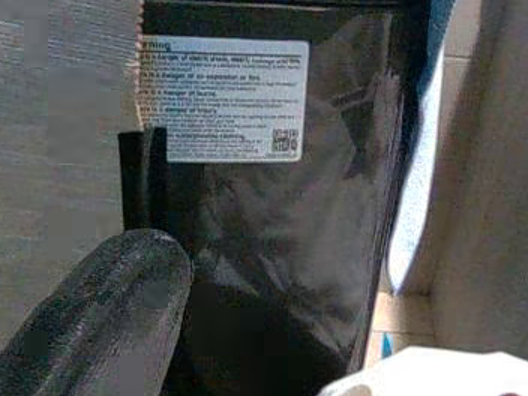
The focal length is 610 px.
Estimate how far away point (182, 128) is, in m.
0.22
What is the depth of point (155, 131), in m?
0.22
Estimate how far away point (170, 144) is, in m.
0.23
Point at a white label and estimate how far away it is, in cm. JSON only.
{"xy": [227, 96], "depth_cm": 22.2}
